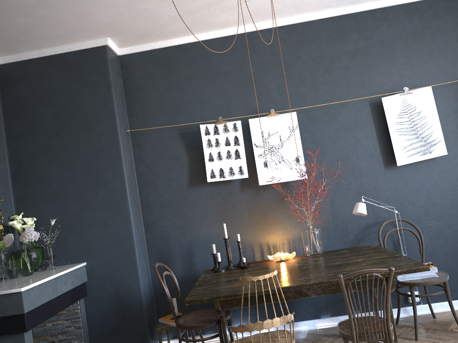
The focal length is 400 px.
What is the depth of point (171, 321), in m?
3.626
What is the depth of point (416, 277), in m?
3.365
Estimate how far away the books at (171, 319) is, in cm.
361.5
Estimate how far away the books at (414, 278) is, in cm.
336.9
